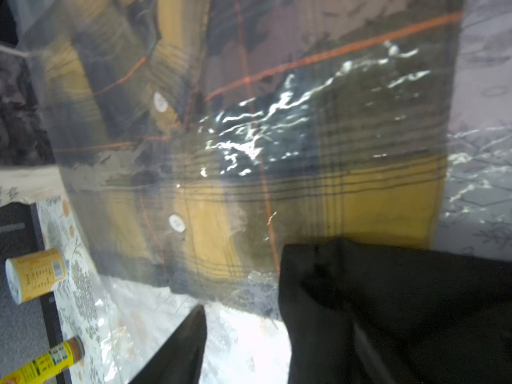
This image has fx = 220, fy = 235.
[request] how far ahead of the gripper tips is the plaid yellow shirt at pixel (293, 166) along its axis
[centimeters]
[reply] 2.7 cm
[request] Up or down in my own frame, to aim at the plaid yellow shirt at pixel (293, 166)?
[a] up [b] down
[reply] a
[request] For alignment with the plaid yellow shirt at pixel (293, 166), what lateral step should the arm take (centimeters)?
[reply] 0.9 cm to the right
